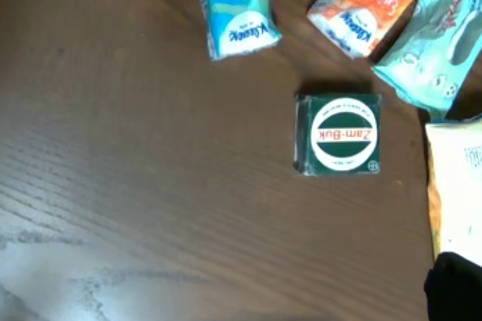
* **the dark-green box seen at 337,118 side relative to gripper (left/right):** right
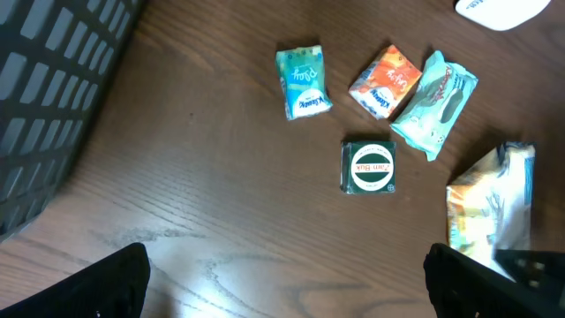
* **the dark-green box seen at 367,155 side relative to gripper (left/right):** right
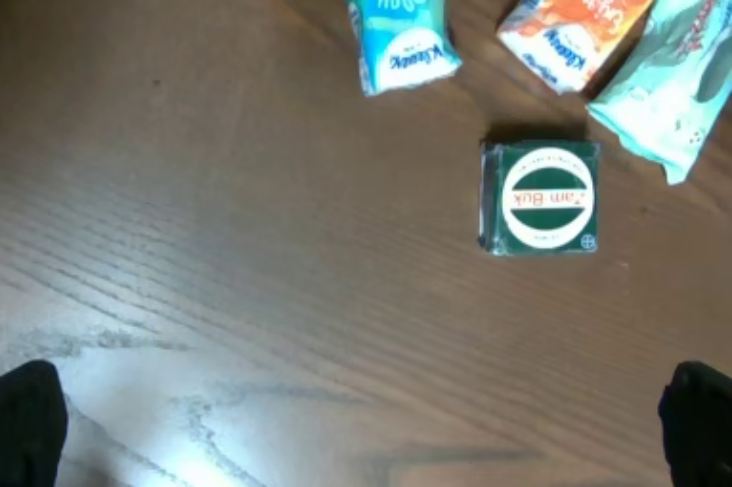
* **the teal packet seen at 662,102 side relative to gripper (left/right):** right
